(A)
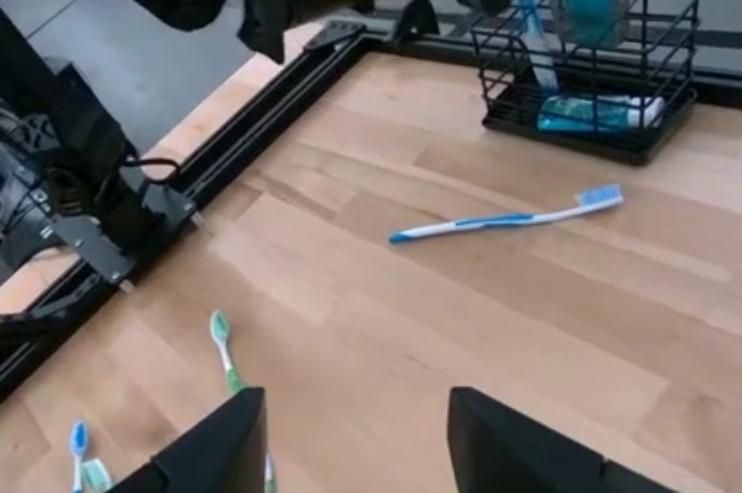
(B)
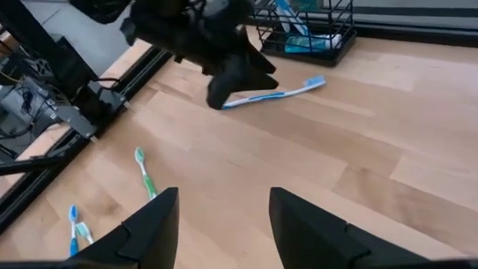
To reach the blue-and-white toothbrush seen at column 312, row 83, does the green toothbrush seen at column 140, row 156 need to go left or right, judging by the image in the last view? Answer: Right
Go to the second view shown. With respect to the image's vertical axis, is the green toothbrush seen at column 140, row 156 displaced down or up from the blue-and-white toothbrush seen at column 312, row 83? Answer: Down
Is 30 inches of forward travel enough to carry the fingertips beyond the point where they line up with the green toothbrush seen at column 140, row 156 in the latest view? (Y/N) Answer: Y
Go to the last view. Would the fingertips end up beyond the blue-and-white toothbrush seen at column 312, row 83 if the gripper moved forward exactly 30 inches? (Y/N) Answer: Y
